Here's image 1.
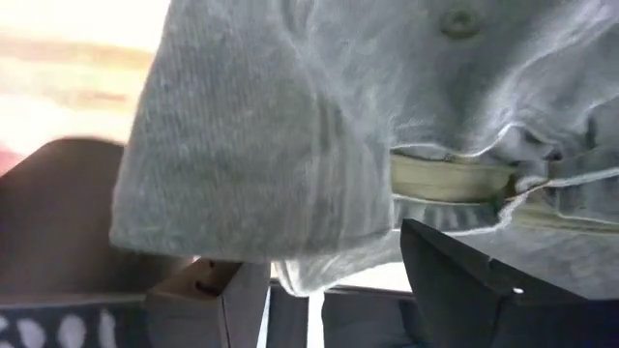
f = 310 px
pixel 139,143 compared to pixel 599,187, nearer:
pixel 139,143
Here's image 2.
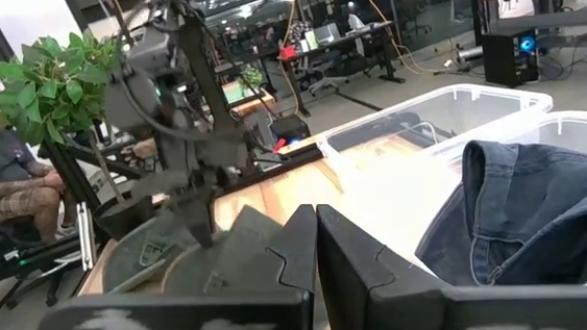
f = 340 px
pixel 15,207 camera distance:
198.3 centimeters
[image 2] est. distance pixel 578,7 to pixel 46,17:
389.9 centimeters
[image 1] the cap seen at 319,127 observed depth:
8.0 centimeters
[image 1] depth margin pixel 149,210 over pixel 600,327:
2.9 centimeters
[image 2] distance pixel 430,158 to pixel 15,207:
245.2 centimeters
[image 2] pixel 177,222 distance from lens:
63.5 centimeters
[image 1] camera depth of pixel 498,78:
8.5 centimeters
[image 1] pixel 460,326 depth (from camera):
7.2 centimeters
